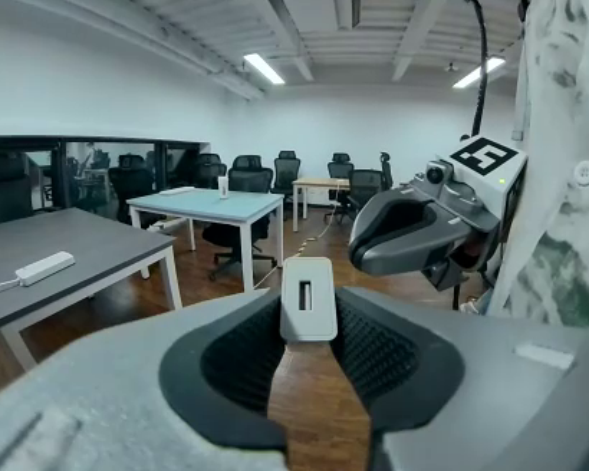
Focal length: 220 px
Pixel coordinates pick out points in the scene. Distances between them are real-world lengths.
Find the distance between the spot at pixel column 336, row 53 and the spot at pixel column 474, row 178. Reply in plain English.
=> The spot at pixel column 474, row 178 lies at a distance from the spot at pixel column 336, row 53 of about 12.2 feet.
Is the spot at pixel column 115, row 137 nearer than 4 feet to the camera or not? (yes/no)
=> no
Please tell me the depth of the spot at pixel column 474, row 178 as seen from the camera. Reply in plain English.
=> The camera is separated from the spot at pixel column 474, row 178 by 0.5 feet.
Tell me the distance from the viewpoint to the spot at pixel column 336, row 53. Reply in plain English.
=> The spot at pixel column 336, row 53 sits 8.5 feet from the camera.
Can you tell how much farther the camera is from the spot at pixel column 150, row 181 than from the spot at pixel column 365, row 266? Reply in plain English.
=> From the camera, the spot at pixel column 150, row 181 is more distant than the spot at pixel column 365, row 266 by 5.6 feet.
depth from camera for the spot at pixel column 377, row 98
Reply in plain English.
=> The spot at pixel column 377, row 98 lies at roughly 10.1 feet from the camera.
